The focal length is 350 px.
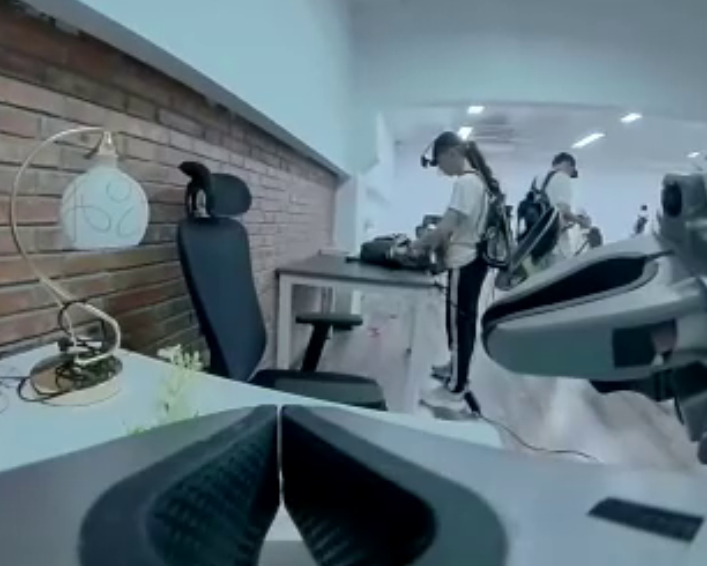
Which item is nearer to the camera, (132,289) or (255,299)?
(132,289)

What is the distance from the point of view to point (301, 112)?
159.6 cm

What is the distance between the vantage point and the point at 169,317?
0.973 metres

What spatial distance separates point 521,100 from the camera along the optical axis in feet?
9.091

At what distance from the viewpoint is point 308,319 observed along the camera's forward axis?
4.186 feet

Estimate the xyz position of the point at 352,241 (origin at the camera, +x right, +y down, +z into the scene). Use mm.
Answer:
(-5, -356, 3012)

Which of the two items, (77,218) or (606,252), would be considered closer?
(606,252)

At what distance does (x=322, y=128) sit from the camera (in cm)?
198.9

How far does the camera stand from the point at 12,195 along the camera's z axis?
0.446 meters

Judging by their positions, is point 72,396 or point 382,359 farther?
point 382,359

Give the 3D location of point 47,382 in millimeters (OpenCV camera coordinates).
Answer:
(-436, 162, 387)

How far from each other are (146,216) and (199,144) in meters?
0.708

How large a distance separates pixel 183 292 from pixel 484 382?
209.9 centimetres

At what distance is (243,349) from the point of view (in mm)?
960

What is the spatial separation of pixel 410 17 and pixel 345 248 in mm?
2166

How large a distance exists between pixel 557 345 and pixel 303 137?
1.740 metres

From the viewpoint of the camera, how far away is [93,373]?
1.430 ft

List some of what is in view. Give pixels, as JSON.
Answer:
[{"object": "person", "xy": [465, 257]}]
